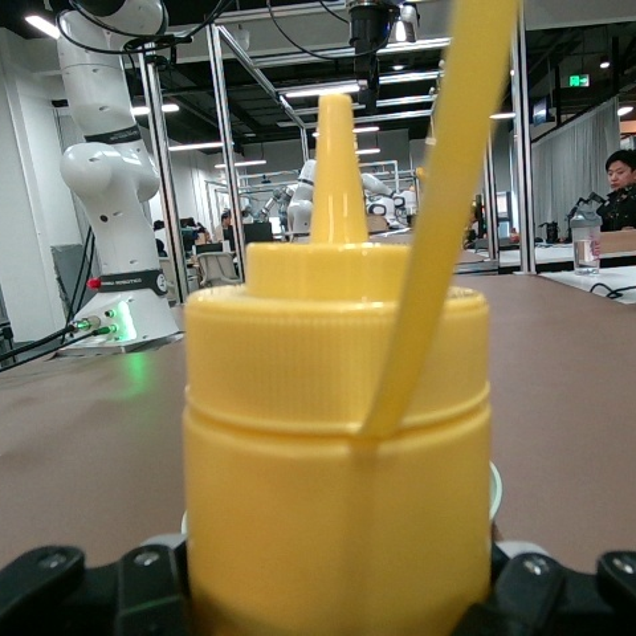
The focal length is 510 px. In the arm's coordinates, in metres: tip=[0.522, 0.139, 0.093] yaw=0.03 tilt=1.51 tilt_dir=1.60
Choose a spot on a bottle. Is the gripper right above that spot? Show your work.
Bottle: at (335, 398)
Spot straight below the gripper: below the image
Gap right in the image ≈ 0.009 m
Gap up in the image ≈ -0.077 m (as if seen from straight overhead; perspective puts the point's pixel above the landing spot)
Image right, in the arm's axes = (cos(yaw), sin(yaw)) = (cos(0.03), sin(0.03)) = (1.000, 0.030)
Image up, in the arm's axes = (-sin(yaw), cos(yaw)) = (-0.030, 1.000)
Move = gap right × image right + gap up × image up = 0.009 × (1.000, 0.030) + (-0.077) × (-0.030, 1.000) = (0.011, -0.077) m
Target = tip + move = (0.522, 0.139) + (0.011, -0.077) = (0.533, 0.062) m
Distance to move = √(0.011² + (-0.077)²) = 0.078 m
Lined up (within 0.02 m)? 0.078 ≥ 0.02, so no
